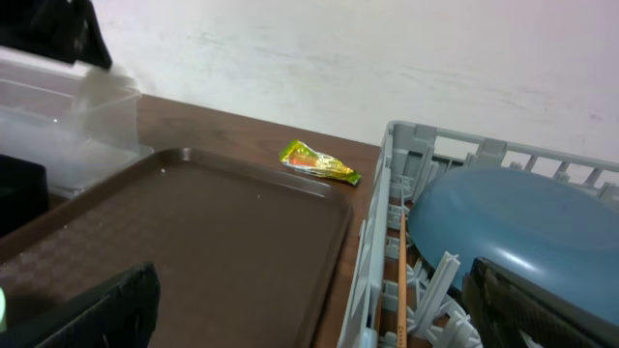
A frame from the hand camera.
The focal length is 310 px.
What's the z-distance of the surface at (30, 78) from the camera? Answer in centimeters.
47.6 cm

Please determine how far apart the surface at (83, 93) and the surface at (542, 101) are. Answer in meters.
0.714 m

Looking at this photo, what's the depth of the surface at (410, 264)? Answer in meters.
0.325 m

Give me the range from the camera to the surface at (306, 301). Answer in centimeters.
28.9 cm

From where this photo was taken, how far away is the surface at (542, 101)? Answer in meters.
0.508 m

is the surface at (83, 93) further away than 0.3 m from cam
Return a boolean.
true

